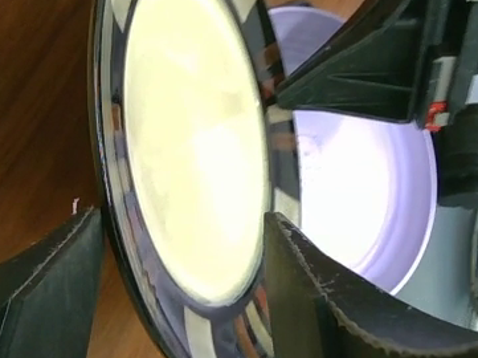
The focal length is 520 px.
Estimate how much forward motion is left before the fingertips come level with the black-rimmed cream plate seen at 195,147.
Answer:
8 centimetres
